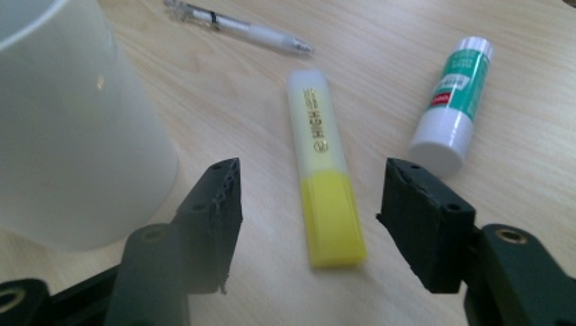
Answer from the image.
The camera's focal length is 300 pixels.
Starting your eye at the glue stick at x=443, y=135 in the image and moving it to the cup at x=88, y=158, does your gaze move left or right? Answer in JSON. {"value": "left"}
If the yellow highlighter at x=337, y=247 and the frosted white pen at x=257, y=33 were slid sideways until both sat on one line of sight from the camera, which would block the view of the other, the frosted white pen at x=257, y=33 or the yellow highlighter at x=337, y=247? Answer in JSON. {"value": "the yellow highlighter"}
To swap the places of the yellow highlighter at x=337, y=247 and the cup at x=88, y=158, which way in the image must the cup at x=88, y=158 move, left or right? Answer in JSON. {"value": "right"}
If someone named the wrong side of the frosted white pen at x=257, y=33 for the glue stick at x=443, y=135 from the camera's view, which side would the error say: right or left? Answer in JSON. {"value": "left"}
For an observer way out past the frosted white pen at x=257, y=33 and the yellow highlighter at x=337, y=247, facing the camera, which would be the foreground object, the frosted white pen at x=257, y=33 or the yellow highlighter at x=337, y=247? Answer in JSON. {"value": "the frosted white pen"}
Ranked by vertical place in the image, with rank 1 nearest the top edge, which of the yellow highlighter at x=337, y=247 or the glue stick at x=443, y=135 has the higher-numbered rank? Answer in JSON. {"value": "the yellow highlighter"}
